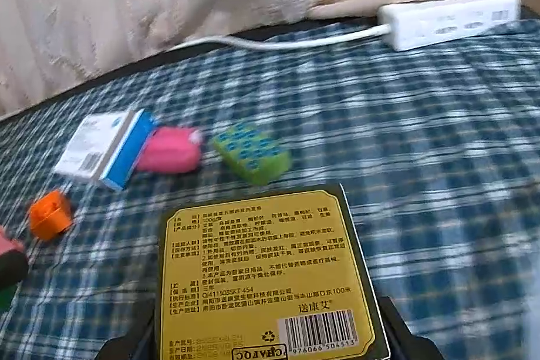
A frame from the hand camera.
What's the range from the camera to the green brick at (255, 157)?
Around 243 mm.
What's the minimum gripper opening that fits around the green brick at (255, 157)?
I'd put it at 35 mm.
